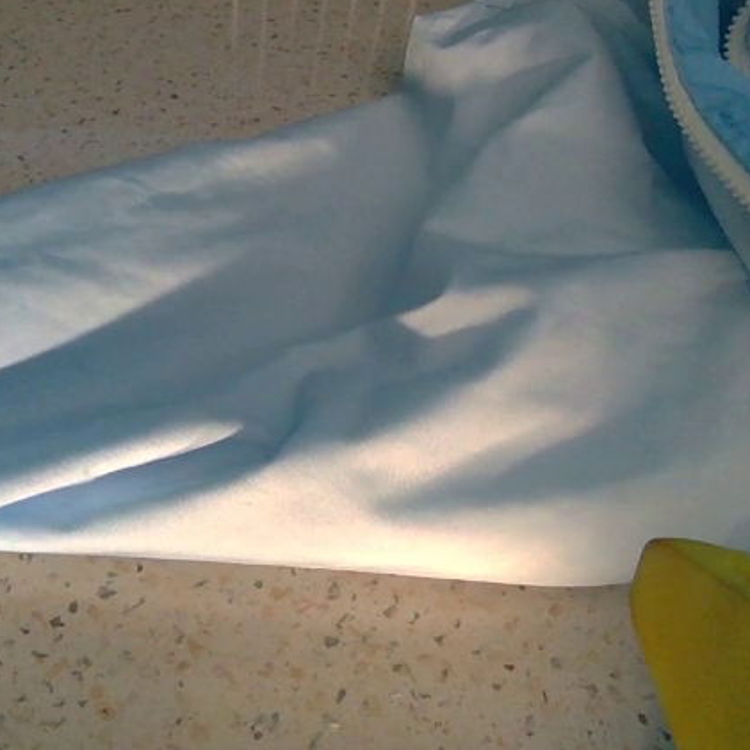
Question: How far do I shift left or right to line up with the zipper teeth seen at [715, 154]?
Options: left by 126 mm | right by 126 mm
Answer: right by 126 mm

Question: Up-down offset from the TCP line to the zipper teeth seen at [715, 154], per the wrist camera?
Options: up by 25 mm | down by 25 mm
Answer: up by 25 mm

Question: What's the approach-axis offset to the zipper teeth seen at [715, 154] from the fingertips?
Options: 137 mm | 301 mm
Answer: 137 mm

